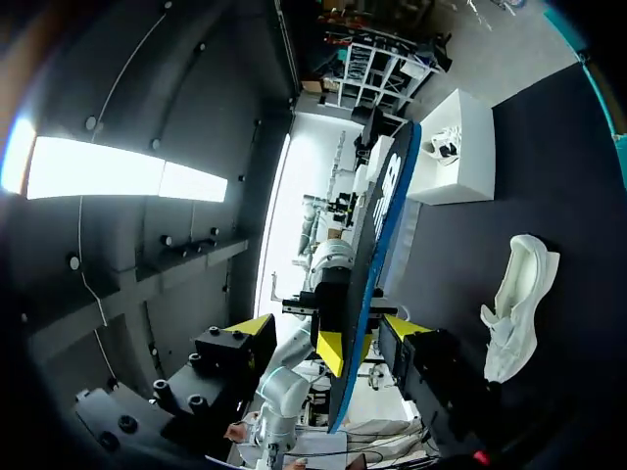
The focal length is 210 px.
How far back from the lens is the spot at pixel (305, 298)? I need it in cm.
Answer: ~23.2 cm
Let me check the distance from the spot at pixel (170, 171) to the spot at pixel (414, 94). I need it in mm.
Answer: ~4157 mm
